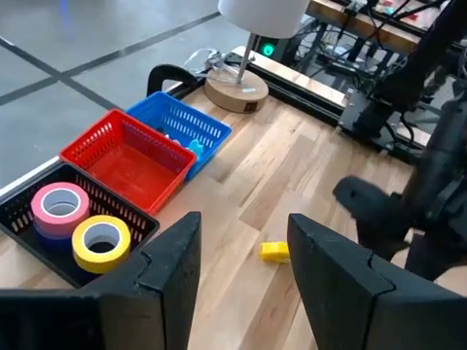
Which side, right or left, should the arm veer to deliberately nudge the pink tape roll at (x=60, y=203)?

left

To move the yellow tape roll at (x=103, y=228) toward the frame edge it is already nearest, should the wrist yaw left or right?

right

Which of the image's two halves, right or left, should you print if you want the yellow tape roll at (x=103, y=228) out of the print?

right

